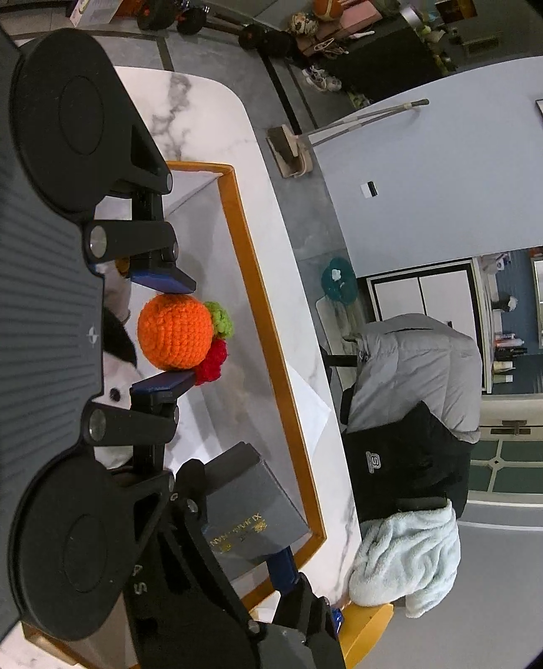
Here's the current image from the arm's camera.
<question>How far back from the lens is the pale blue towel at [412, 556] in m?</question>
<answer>0.4 m</answer>
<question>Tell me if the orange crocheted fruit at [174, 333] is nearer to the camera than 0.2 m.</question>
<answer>yes</answer>
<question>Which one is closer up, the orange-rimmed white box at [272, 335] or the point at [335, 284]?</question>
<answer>the orange-rimmed white box at [272, 335]</answer>
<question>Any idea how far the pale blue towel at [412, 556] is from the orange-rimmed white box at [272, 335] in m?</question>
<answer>0.5 m</answer>
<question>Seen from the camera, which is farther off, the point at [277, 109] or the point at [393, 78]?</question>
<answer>the point at [393, 78]</answer>
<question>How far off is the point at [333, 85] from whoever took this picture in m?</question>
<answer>1.8 m</answer>
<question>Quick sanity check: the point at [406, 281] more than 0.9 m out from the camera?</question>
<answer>yes</answer>
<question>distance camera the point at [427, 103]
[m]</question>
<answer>0.9 m</answer>
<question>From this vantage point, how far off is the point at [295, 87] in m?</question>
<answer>1.6 m</answer>
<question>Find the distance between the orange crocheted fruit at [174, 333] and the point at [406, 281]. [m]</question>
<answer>1.6 m</answer>
